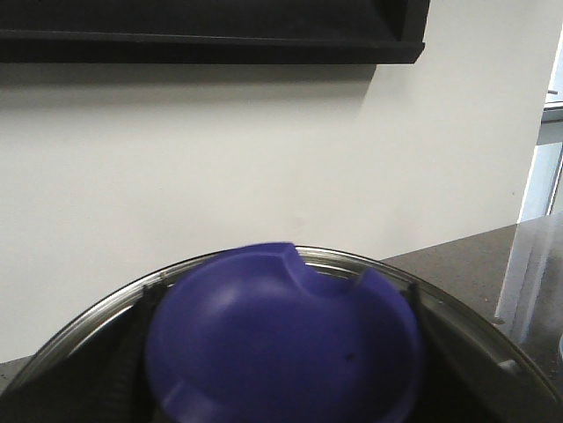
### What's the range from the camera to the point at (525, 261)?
26.9 in

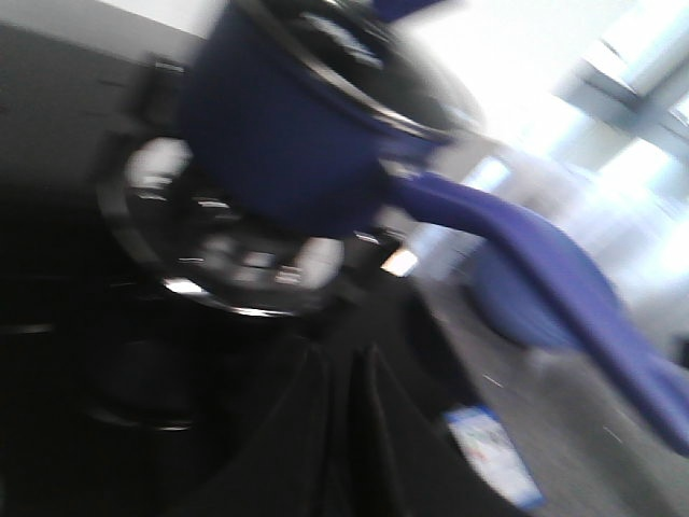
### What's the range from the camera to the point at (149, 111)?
13.8 in

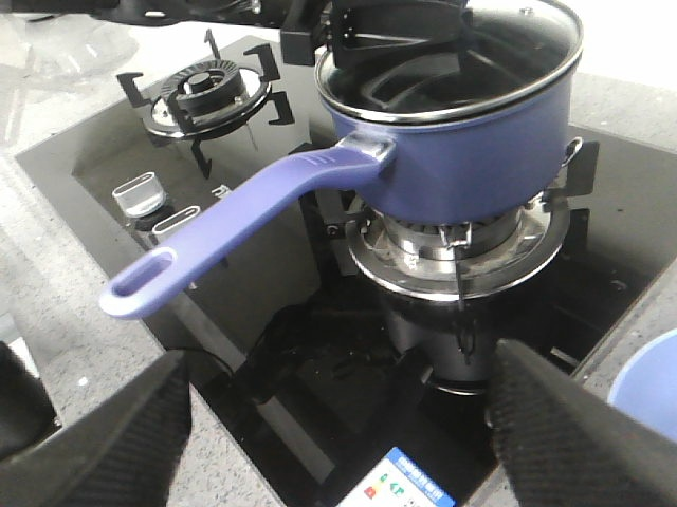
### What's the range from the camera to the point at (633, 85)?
20.8 in

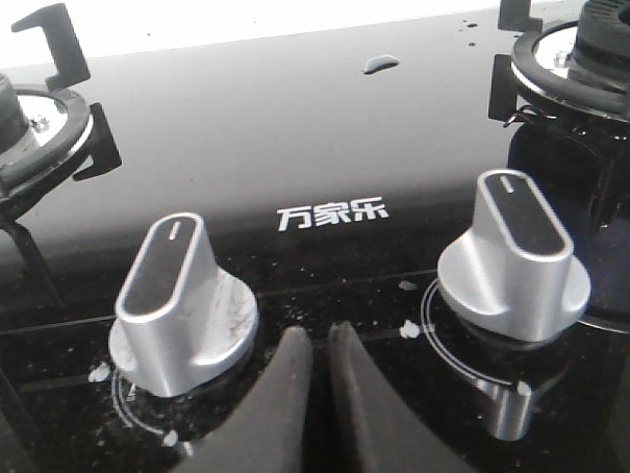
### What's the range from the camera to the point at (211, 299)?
5.9 in

